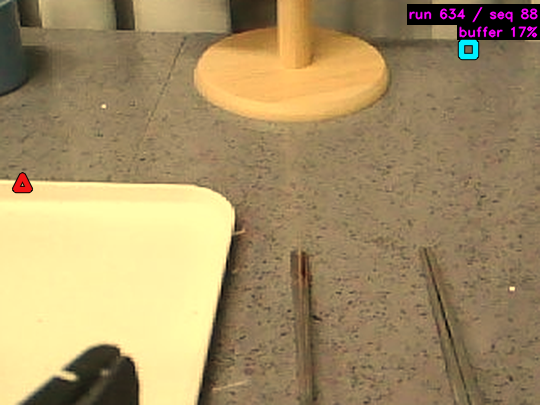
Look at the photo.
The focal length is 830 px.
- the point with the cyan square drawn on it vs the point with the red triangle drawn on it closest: The point with the red triangle drawn on it.
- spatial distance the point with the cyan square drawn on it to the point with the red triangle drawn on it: 38 centimetres.
